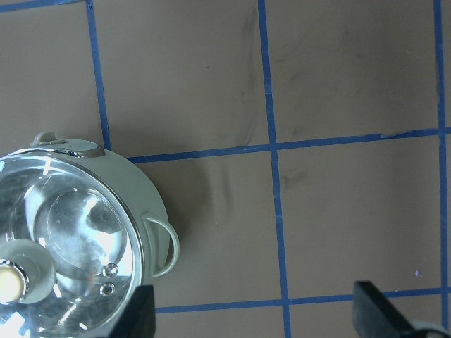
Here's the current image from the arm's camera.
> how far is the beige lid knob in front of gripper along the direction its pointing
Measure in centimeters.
Approximately 13.8 cm.
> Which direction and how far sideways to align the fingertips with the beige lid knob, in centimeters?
Left 21.3 cm.
